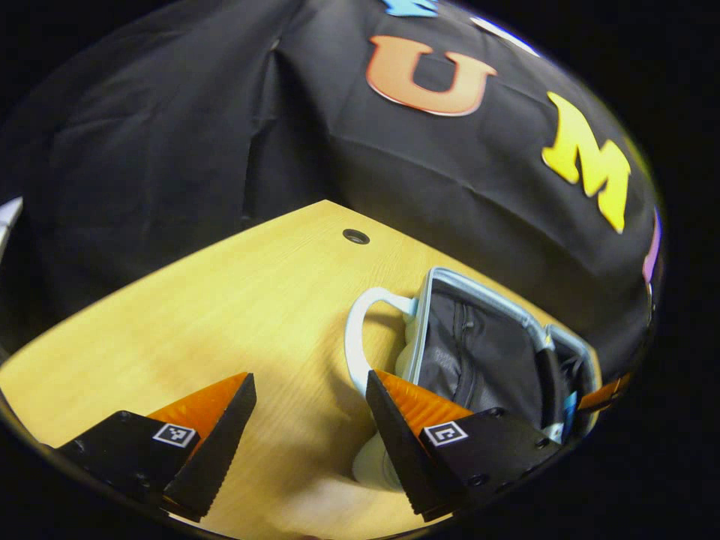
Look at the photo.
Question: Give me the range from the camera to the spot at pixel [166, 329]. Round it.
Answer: Around 5in.

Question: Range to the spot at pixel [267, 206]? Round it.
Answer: It's about 22in away.

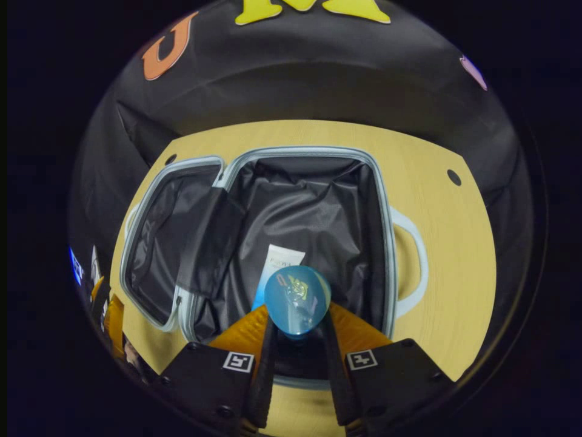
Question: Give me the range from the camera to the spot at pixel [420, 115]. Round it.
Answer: Around 16in.

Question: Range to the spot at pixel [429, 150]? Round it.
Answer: It's about 15in away.

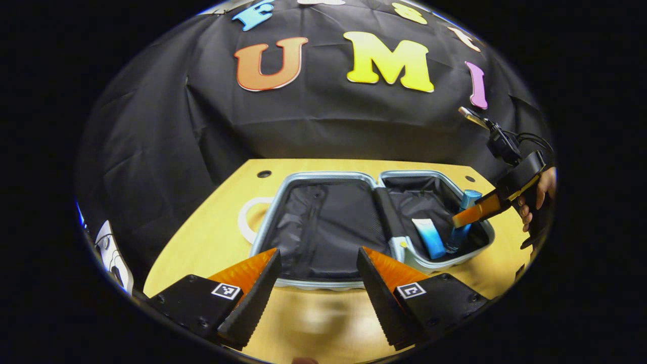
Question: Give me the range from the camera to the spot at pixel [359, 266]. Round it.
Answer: Around 5in.

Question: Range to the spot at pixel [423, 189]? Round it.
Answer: It's about 15in away.

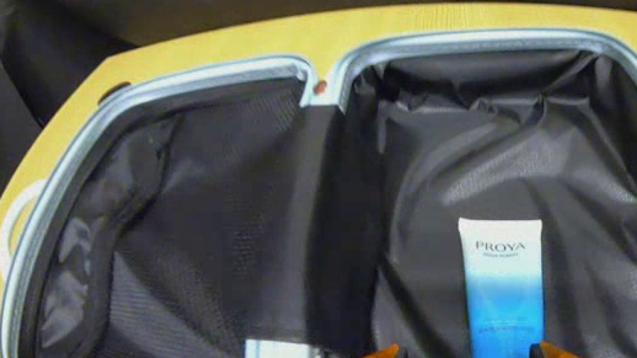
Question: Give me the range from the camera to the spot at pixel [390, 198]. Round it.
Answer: Around 9in.

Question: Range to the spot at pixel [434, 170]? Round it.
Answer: It's about 9in away.

